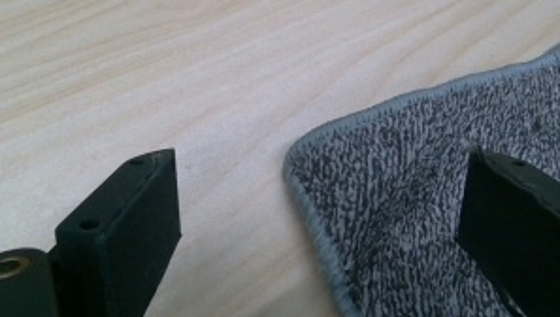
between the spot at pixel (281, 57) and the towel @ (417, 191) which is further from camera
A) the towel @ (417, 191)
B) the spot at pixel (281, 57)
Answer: B
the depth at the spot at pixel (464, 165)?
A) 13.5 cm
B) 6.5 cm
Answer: A
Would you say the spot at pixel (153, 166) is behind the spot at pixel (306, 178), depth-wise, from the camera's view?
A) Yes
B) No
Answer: B
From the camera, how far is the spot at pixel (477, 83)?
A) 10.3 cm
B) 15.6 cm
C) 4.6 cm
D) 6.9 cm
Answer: B
